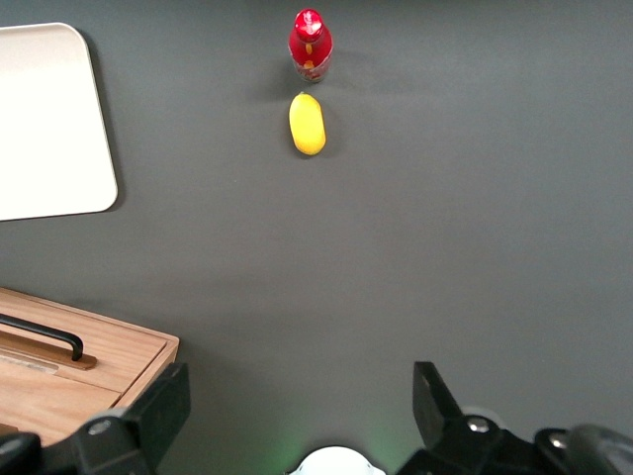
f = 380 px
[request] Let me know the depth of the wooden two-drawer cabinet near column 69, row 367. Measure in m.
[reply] Maybe 0.503 meters.
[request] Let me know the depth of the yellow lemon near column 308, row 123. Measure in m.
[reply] Maybe 0.532 meters.
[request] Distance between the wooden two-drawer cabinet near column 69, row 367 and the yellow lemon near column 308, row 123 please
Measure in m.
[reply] ~0.461 meters
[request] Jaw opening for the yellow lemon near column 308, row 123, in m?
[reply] It measures about 0.049 meters.
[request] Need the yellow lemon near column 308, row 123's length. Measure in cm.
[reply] My estimate is 8.9 centimeters.
